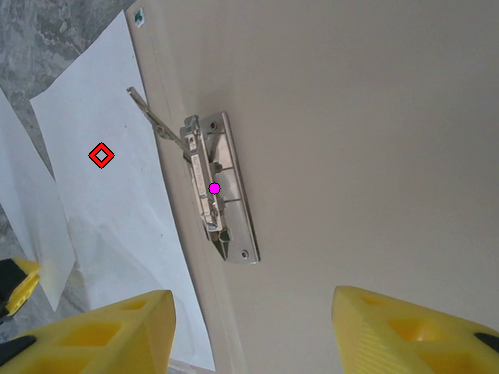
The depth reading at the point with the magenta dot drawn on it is 205 mm.
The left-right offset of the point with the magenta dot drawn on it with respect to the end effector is 25 mm left.
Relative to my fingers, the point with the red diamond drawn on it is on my left.
